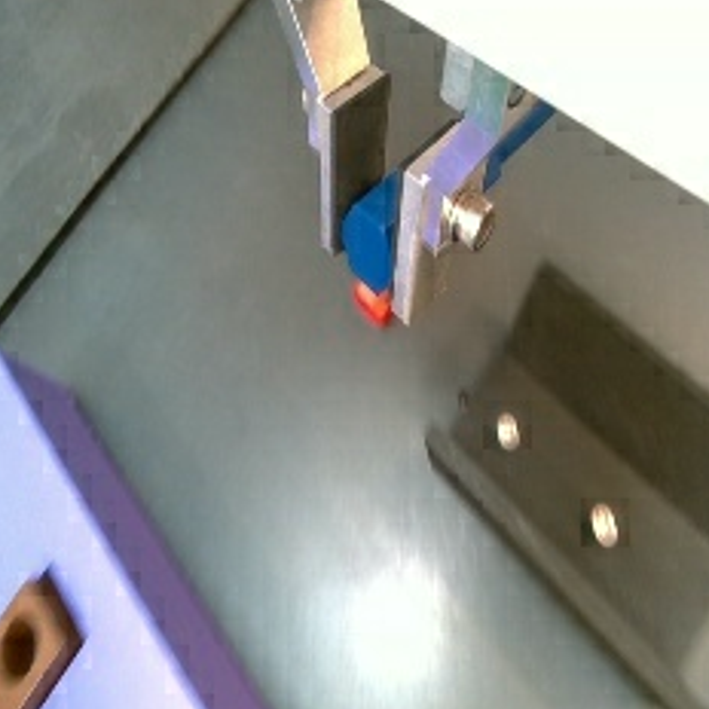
Operator: which one closer to camera, the surface at (566, 466) or the surface at (59, 187)? Tell me briefly.
Robot: Should be the surface at (566, 466).
Operator: which one closer to camera, the surface at (44, 673) or the surface at (135, 194)? Tell me briefly.
Robot: Should be the surface at (44, 673).
Operator: which one closer to camera, the surface at (609, 469) or the surface at (362, 395)? Tell me briefly.
Robot: Should be the surface at (609, 469).
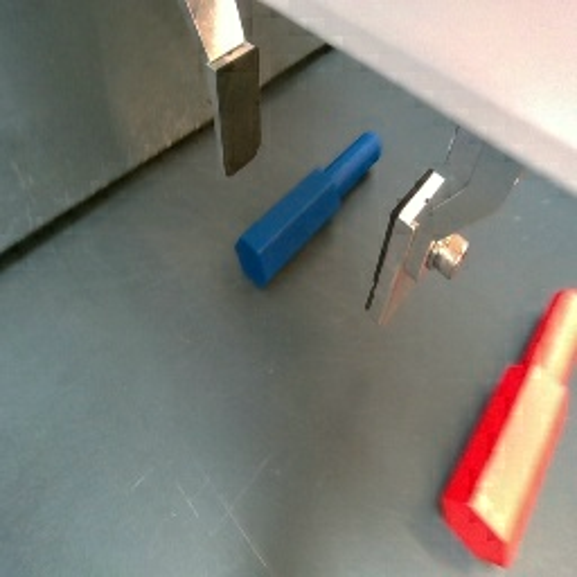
Operator: which one closer to camera, the surface at (82, 361) or the surface at (235, 201)? Tell me briefly.
Robot: Should be the surface at (82, 361).
Operator: which one closer to camera, the surface at (316, 264) or the surface at (357, 512)? Tell me briefly.
Robot: Should be the surface at (357, 512).
Operator: which one closer to camera, the surface at (521, 512) or the surface at (179, 361)? Tell me briefly.
Robot: Should be the surface at (521, 512).
